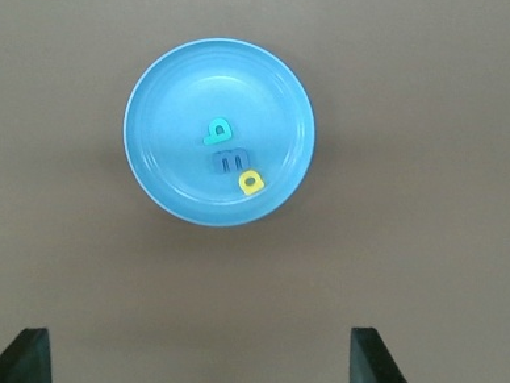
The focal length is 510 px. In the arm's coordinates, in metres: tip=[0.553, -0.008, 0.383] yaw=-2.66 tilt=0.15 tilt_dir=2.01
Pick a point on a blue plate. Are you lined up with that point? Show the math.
Blue plate: pixel (220, 120)
Going straight down, the gripper lands at: (226, 121)
Offset right in the picture ≈ -0.006 m
Offset up in the picture ≈ 0.001 m
Picture right, in the arm's axes = (cos(yaw), sin(yaw)) = (cos(-2.66), sin(-2.66)) = (-0.886, -0.463)
Picture up, in the arm's axes = (-sin(yaw), cos(yaw)) = (0.463, -0.886)
Move = offset right * picture right + offset up * picture up = -0.006 * (-0.886, -0.463) + 0.001 * (0.463, -0.886) = (0.006, 0.002) m
New position = tip + move = (0.553, -0.008) + (0.006, 0.002) = (0.559, -0.006) m
Distance to move = sqrt(0.006^2 + 0.002^2) = 0.006 m
Lined up (within 0.02 m)? 0.006 < 0.02, so yes
